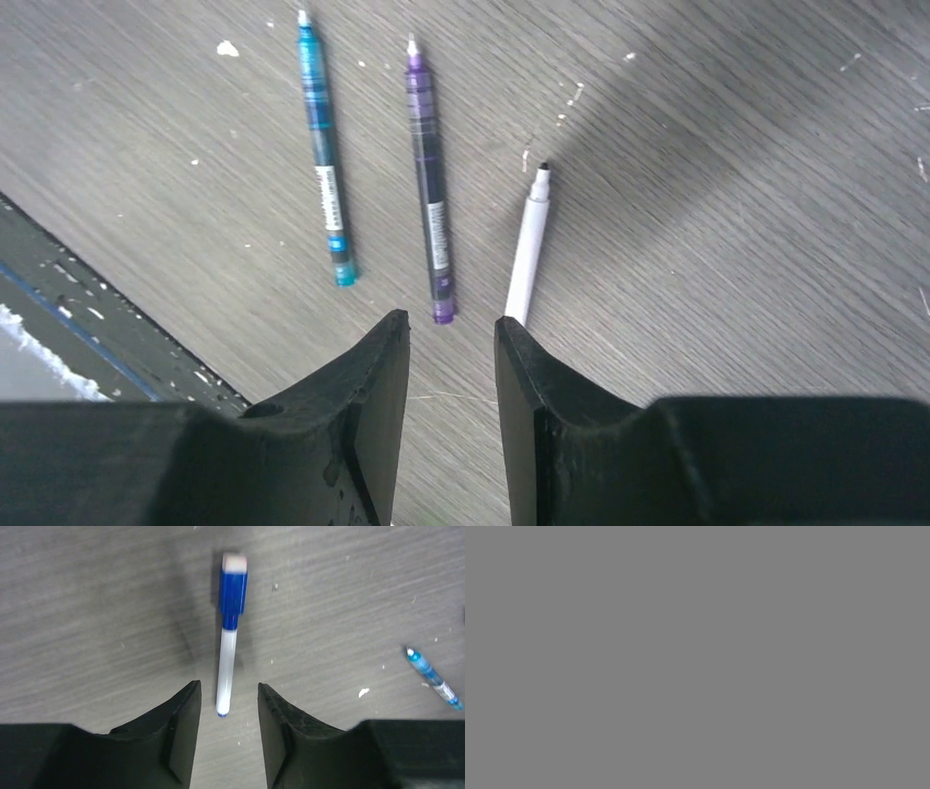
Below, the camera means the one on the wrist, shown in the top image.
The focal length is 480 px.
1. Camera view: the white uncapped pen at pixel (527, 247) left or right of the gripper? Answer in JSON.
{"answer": "right"}
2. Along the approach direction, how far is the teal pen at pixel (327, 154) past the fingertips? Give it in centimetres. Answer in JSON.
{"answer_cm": 8.9}
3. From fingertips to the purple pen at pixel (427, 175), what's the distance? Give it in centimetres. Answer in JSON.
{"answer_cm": 7.2}
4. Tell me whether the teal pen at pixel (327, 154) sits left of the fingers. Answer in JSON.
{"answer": true}
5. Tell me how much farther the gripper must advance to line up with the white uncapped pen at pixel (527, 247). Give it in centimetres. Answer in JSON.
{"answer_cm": 4.8}
